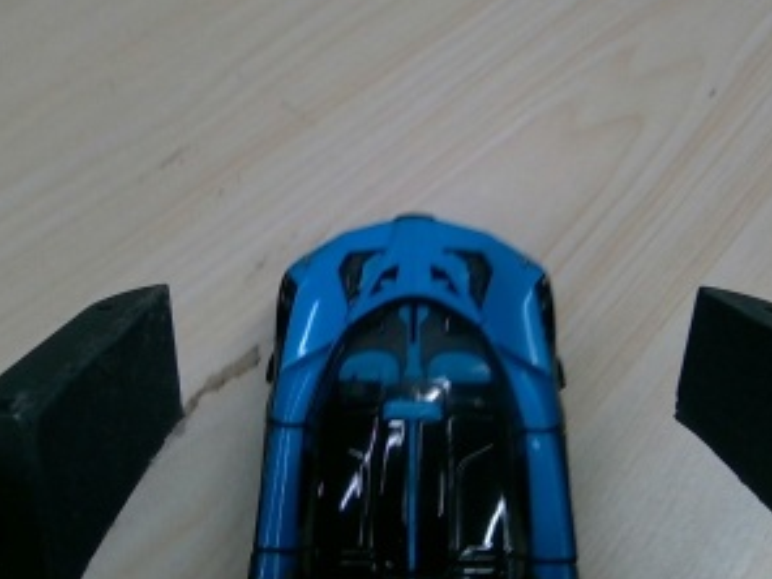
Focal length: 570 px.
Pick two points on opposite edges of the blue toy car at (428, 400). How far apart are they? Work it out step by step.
True span: about 6.1 cm
Edges: (269, 400), (556, 400)
Apparent span = 556 - 269 = 287 px
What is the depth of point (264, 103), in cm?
21.4
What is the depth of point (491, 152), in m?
0.191
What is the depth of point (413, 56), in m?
0.221
